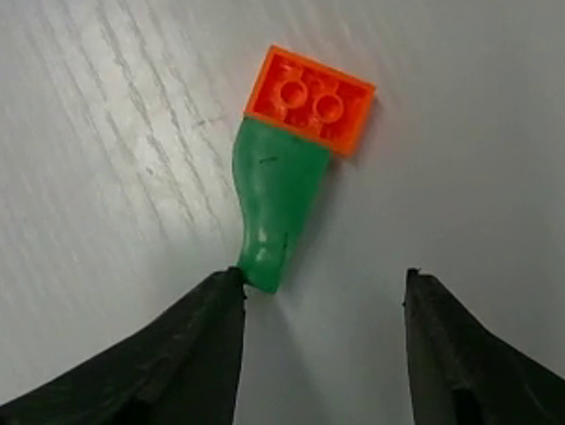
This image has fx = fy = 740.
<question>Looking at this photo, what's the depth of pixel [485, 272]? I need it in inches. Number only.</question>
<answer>6.4</answer>
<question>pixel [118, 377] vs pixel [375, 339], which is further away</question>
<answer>pixel [375, 339]</answer>
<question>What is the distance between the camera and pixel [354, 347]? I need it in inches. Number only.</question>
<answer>6.4</answer>
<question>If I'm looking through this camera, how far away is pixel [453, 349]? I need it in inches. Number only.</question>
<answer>4.0</answer>
